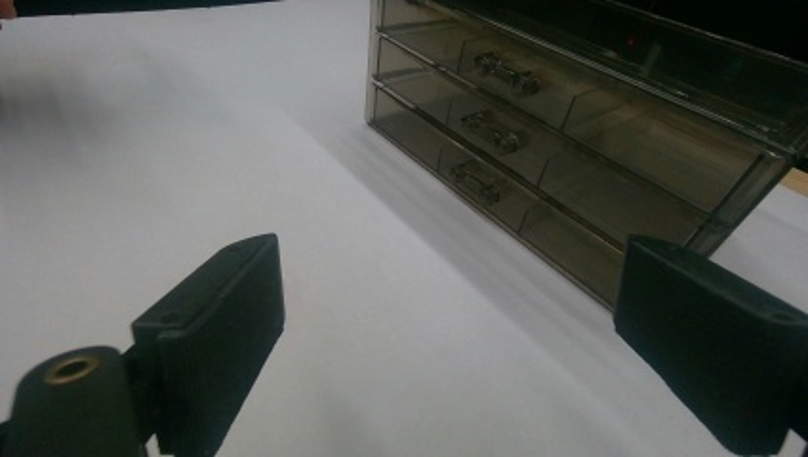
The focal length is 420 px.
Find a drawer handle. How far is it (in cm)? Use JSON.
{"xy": [492, 130], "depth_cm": 22.6}
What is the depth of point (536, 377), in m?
0.18
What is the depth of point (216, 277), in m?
0.07
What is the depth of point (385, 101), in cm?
29.3
